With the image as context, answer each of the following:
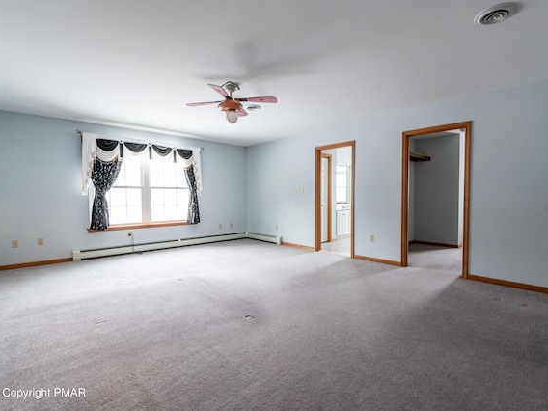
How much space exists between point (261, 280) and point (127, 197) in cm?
350

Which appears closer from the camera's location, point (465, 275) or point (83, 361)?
point (83, 361)

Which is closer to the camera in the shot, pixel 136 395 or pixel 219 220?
pixel 136 395

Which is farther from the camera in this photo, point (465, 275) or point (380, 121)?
point (380, 121)

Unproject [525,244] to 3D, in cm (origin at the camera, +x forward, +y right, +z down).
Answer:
(342, 306, 48)

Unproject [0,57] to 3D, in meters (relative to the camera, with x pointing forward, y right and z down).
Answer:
(2.68, -2.63, -1.42)

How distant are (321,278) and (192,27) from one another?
128 inches

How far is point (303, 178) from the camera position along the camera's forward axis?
6.10m

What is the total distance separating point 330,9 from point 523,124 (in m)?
3.03

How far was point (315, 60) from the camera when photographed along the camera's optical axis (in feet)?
8.99

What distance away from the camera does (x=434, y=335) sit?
2.32 m

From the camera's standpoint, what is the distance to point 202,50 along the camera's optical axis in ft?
8.39

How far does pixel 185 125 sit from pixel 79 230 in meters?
2.67

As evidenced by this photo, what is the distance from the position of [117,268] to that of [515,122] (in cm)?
591

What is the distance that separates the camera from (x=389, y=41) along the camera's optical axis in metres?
2.40

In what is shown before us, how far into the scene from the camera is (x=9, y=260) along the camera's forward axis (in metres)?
4.39

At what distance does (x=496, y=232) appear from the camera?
3.62 m

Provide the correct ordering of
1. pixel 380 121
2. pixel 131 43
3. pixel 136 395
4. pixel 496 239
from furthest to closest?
1. pixel 380 121
2. pixel 496 239
3. pixel 131 43
4. pixel 136 395

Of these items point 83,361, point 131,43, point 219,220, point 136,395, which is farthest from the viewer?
point 219,220

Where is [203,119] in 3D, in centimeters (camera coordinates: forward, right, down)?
(482, -123, -149)

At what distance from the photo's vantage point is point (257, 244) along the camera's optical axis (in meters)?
6.53

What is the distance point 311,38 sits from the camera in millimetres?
2362

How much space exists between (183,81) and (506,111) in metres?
3.99
